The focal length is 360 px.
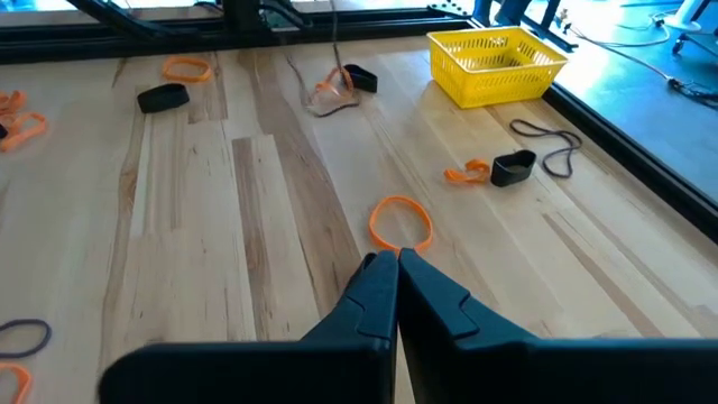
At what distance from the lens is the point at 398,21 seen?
608 mm

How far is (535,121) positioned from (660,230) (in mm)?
182

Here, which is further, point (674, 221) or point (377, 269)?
point (674, 221)

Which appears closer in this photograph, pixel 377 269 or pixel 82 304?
pixel 377 269

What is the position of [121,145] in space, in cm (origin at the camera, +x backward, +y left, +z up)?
(-36.7, 24.9, 5.8)

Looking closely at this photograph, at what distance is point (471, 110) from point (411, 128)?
9.4 centimetres

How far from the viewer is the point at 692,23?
119.95 inches

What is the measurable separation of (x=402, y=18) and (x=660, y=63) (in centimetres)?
300.1

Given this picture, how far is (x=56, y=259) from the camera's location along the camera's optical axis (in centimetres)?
27.2

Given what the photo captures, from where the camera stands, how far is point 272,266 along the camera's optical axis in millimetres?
282

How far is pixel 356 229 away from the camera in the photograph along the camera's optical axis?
0.31 metres

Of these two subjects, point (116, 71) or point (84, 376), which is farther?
point (116, 71)

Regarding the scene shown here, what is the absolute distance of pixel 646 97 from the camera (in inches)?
91.09

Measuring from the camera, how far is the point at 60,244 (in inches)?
11.10

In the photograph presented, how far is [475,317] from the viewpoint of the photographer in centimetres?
6.5

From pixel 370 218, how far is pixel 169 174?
19.6cm

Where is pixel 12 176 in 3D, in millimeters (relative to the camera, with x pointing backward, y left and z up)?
(-328, 321, 24)
